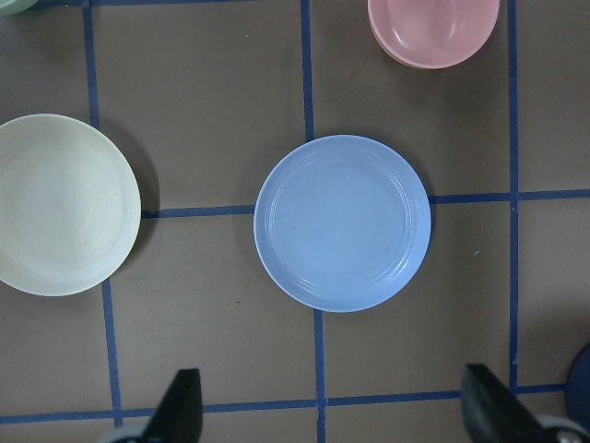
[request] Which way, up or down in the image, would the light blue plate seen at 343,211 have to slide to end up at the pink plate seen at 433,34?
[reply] Up
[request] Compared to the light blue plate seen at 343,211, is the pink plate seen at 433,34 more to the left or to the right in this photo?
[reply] Right
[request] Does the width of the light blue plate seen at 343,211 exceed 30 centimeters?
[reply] No
